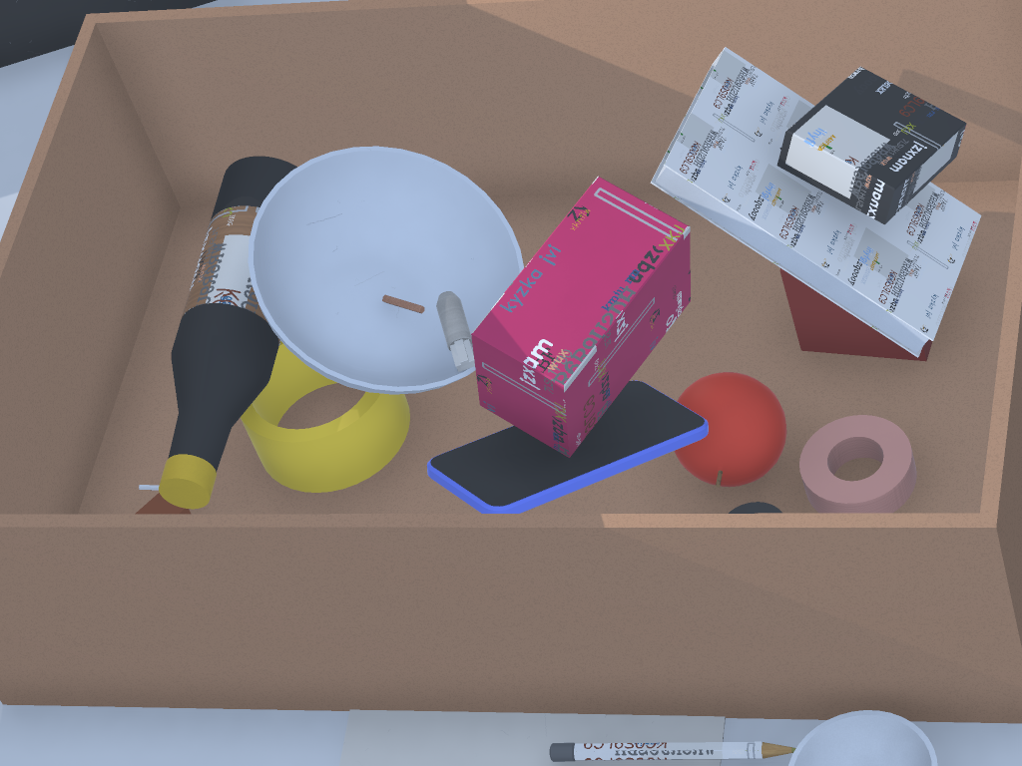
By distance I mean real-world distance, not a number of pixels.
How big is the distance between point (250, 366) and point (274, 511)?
0.096m

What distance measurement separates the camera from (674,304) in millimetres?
1779

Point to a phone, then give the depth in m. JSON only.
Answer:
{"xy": [549, 474], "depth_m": 1.742}

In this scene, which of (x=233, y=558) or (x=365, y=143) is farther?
(x=365, y=143)

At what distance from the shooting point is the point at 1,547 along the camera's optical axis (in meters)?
1.742

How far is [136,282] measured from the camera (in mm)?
2037

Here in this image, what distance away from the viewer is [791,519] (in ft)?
5.252

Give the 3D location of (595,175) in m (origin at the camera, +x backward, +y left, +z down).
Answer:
(-2.008, -0.053, -0.130)

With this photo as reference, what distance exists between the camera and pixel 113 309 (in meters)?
2.004

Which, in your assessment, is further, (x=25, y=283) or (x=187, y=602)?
(x=25, y=283)

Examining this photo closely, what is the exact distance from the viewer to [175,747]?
1820 mm

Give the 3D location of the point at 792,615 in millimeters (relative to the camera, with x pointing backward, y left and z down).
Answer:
(-1656, -145, 120)

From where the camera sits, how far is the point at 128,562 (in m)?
1.731

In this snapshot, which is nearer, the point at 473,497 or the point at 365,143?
the point at 473,497

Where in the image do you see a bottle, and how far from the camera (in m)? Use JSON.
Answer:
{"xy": [220, 336], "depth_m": 1.868}

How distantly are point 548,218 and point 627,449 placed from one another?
0.965 ft

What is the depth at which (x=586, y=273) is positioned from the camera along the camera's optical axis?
1722 millimetres

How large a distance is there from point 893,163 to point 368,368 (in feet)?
1.077

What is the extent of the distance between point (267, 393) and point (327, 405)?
0.040 meters
